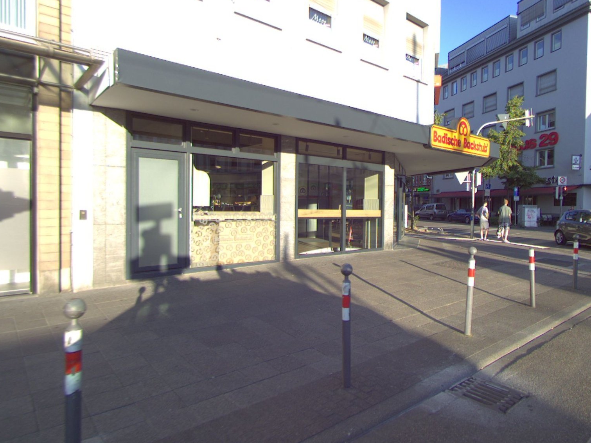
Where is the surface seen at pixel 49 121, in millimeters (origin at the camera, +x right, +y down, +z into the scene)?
(-3619, -1424, 5923)

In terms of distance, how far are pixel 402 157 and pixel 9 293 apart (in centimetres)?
1039

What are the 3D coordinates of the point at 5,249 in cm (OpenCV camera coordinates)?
(-427, 40, 601)

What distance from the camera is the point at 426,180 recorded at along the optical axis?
49269 millimetres

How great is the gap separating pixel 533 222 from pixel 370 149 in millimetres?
24643

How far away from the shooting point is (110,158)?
21.0 ft

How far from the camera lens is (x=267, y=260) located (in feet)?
27.2

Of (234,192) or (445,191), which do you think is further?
(445,191)

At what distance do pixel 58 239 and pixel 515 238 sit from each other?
59.6ft

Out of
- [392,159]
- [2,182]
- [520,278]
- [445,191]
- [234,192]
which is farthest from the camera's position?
[445,191]

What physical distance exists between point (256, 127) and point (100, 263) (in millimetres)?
3697

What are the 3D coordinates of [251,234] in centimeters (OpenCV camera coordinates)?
(-91, 27, 823)

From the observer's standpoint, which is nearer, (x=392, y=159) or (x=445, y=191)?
(x=392, y=159)

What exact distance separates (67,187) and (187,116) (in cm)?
220

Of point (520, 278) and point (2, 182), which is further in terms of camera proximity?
point (520, 278)

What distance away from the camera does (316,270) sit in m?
7.63

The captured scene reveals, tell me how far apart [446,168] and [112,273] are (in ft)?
43.3

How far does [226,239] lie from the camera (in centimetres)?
789

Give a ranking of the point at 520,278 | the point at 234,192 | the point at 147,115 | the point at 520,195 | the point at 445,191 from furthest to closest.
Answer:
the point at 445,191 → the point at 520,195 → the point at 234,192 → the point at 520,278 → the point at 147,115

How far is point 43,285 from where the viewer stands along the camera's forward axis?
5976 mm

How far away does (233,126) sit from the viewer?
772cm

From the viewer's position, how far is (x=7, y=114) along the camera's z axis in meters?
6.87

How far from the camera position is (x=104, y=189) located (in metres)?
6.37
